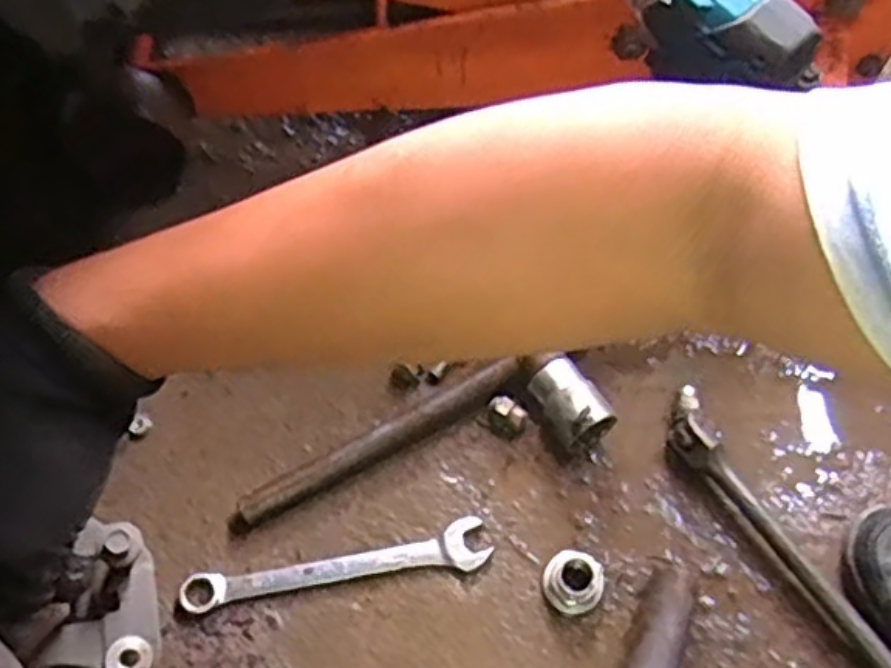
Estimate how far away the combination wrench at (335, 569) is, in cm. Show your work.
Edge pixels: (177, 609), (489, 543)
Real size parallel to the image plane ~ 21.6 cm
Size in the image = sqrt((489 - 177)**2 + (609 - 543)**2) = 319 px
Focal length ~ 860 px
Distance from the camera = focal length * real size / size in the image = 860 * 21.6 / 319 = 58.2 cm
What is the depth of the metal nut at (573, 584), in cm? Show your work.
Edge pixels: (573, 550), (573, 619)
Real size parallel to the image plane ~ 4.7 cm
Size in the image = 619 - 550 = 69 px
Distance from the camera = focal length * real size / size in the image = 860 * 4.7 / 69 = 58.6 cm
